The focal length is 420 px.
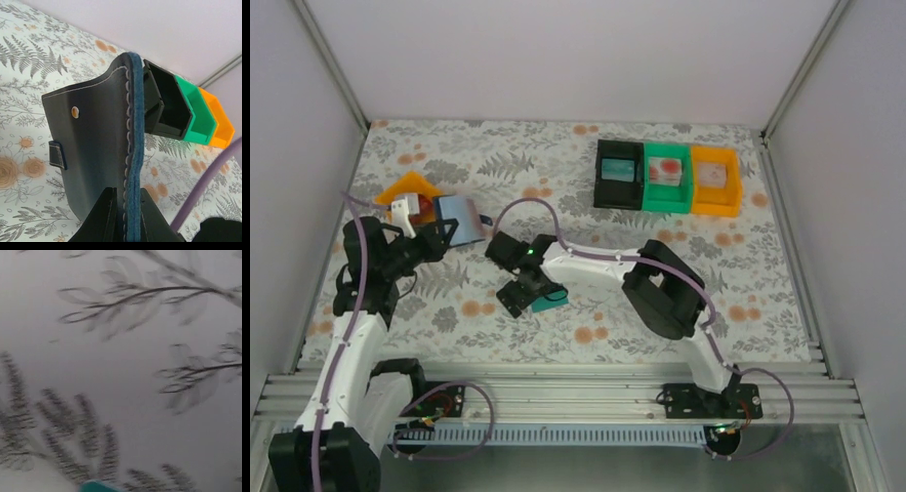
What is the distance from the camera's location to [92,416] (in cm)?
9.1

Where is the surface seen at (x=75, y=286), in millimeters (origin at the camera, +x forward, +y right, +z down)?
(83, -9, -17)

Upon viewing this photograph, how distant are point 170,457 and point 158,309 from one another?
1.31 inches

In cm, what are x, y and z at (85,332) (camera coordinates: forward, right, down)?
(8.6, -0.8, -0.8)

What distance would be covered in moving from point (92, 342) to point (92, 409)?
1.5 centimetres

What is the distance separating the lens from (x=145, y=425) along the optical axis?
0.093 m

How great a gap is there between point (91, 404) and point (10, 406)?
0.018 metres

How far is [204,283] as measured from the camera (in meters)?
0.086

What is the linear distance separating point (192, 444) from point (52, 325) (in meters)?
0.041

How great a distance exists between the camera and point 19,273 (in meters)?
0.081

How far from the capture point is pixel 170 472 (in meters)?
0.097

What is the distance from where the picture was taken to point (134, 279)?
0.277 ft

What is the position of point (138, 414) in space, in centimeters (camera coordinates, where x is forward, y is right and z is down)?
(9.2, 0.3, 0.9)

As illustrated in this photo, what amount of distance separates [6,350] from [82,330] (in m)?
0.016

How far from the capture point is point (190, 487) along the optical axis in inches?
3.87

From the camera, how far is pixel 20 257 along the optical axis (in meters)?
0.081

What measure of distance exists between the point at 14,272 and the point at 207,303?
0.040 metres

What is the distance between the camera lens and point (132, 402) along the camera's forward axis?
91 mm
